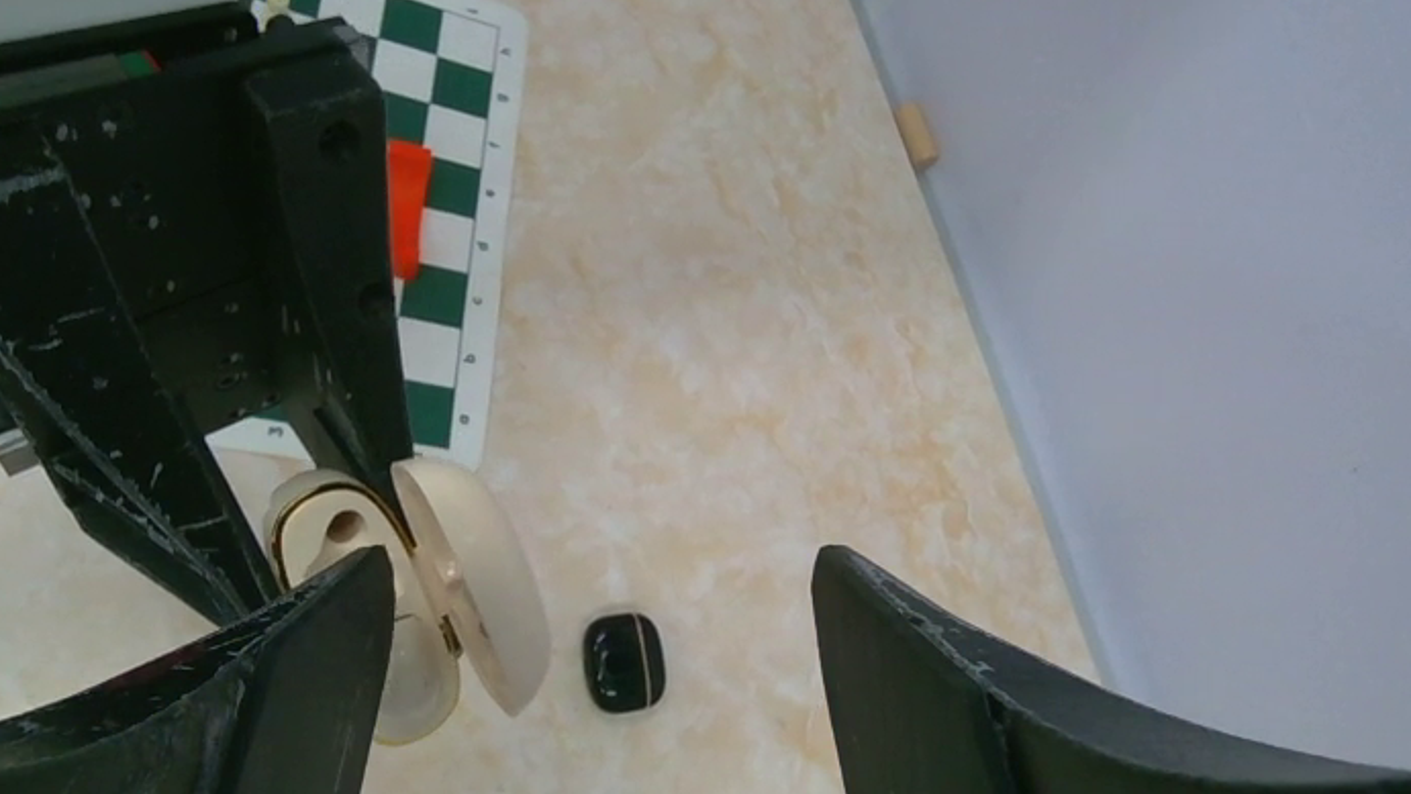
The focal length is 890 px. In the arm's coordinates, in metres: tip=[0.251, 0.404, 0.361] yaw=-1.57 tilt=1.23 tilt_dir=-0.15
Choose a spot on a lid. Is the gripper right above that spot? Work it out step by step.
Lid: at (472, 568)
Spot straight below the gripper: (346, 685)
Error right in the image ~ -0.019 m, after correcting for the viewing angle (in raw pixels, the point is right of the landing spot)
Error up in the image ~ -0.001 m
Image right, in the arm's axes = (cos(yaw), sin(yaw)) = (cos(-1.57), sin(-1.57)) = (0.001, -1.000)
Image up, in the arm's axes = (-sin(yaw), cos(yaw)) = (1.000, 0.001)
Move = error right * image right + error up * image up = -0.019 * (0.001, -1.000) + (-0.001) * (1.000, 0.001) = (-0.001, 0.019) m
Target = tip + move = (0.251, 0.404) + (-0.001, 0.019) = (0.250, 0.423) m
Distance to move = sqrt((-0.001)**2 + 0.019**2) = 0.019 m
Lined up (within 0.02 m)? 0.019 < 0.02, so yes
